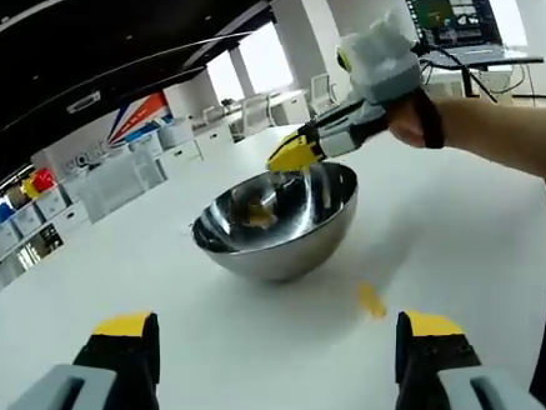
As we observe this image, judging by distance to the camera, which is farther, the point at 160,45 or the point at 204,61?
the point at 204,61

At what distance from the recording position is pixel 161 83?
616.5 cm

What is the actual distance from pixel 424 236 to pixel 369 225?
0.08 meters

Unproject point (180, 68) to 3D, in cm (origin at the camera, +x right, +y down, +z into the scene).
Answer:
(-244.8, -353.5, 593.4)

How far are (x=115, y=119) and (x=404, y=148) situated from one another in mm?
7907

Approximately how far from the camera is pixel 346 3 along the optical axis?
356.4 cm

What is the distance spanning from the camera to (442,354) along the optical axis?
6.2 centimetres

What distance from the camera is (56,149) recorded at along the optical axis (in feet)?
18.61

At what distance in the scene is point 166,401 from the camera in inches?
7.42

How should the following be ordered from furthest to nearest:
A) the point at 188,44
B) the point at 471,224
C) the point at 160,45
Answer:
the point at 188,44 > the point at 160,45 > the point at 471,224

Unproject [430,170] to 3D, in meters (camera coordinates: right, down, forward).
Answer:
(0.281, -0.058, 0.408)

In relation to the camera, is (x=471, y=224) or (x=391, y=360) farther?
(x=471, y=224)

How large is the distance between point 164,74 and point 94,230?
21.509ft

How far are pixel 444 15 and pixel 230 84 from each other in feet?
19.09

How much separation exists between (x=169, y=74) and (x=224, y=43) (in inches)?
76.06

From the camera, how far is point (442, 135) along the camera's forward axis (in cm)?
23.3

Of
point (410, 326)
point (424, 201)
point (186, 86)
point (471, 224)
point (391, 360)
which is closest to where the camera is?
point (410, 326)

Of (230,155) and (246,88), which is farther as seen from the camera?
(246,88)

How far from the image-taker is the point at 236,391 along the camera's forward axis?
189mm

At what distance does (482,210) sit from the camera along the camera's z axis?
26.6cm

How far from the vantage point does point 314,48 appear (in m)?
3.58

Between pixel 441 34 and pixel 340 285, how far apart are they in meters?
0.85

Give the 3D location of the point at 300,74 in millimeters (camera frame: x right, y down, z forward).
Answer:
(462, -2213, 4086)
